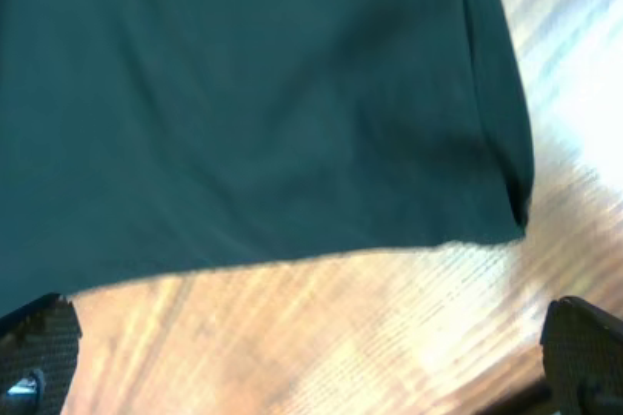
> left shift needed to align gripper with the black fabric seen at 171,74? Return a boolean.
true
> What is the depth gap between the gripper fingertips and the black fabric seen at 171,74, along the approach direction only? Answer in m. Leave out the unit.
0.16
